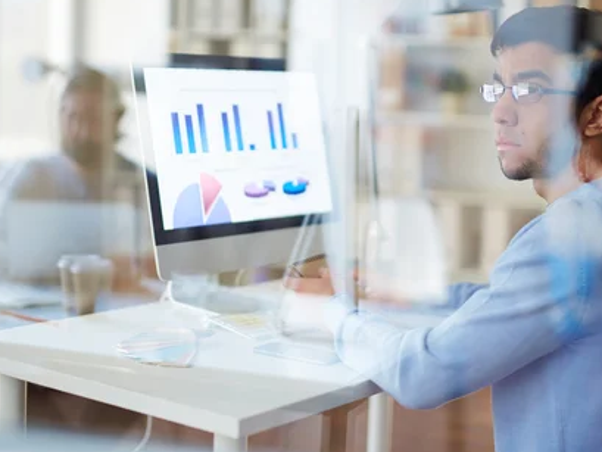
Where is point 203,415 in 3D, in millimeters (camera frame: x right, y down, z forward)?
(-117, 228, 1205)

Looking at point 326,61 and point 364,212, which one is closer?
point 364,212

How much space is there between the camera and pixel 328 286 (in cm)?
162

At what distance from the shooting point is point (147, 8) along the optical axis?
3473mm

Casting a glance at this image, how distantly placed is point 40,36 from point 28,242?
0.94 metres

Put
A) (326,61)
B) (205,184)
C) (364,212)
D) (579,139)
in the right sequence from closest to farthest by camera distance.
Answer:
1. (579,139)
2. (205,184)
3. (364,212)
4. (326,61)

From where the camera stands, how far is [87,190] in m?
2.89

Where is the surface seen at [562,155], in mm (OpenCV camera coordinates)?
(360, -97, 1383)

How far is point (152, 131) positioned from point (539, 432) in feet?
2.39

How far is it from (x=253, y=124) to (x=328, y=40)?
4.04 ft

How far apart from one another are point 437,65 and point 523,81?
1642 mm

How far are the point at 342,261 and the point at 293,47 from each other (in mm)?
1257

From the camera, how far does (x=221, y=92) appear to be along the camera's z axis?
65.4 inches

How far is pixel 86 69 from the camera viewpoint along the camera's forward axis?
10.8ft

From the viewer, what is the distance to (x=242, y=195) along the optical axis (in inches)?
66.4

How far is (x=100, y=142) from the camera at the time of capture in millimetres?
3137

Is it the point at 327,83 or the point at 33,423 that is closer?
the point at 33,423

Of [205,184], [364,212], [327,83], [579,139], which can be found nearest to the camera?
[579,139]

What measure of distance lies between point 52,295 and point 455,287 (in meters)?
0.74

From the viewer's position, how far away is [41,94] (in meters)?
3.43

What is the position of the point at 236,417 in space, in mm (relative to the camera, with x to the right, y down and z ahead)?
(-76, 225, 1179)

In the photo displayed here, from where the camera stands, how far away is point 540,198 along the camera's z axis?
1448 millimetres

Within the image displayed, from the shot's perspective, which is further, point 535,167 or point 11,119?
point 11,119
